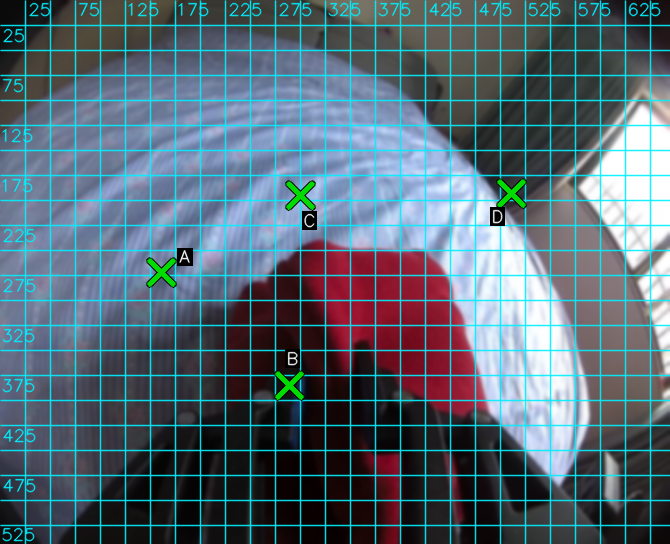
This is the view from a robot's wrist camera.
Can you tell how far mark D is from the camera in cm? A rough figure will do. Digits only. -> 144
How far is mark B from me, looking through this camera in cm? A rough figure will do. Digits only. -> 8
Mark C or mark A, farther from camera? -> mark C
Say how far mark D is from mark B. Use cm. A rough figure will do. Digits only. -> 201
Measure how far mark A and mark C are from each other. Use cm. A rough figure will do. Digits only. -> 17
